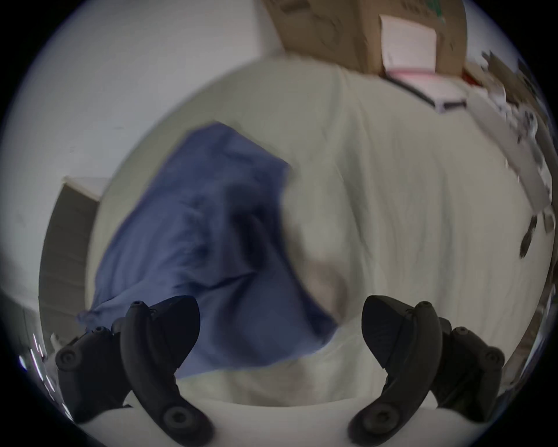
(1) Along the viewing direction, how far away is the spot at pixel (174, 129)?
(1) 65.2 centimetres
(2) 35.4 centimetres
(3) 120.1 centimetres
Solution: 2
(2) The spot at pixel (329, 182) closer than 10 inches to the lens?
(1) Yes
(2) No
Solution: 1
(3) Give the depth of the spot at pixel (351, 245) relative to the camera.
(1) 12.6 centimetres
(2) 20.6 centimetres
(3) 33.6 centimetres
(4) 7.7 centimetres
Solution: 1
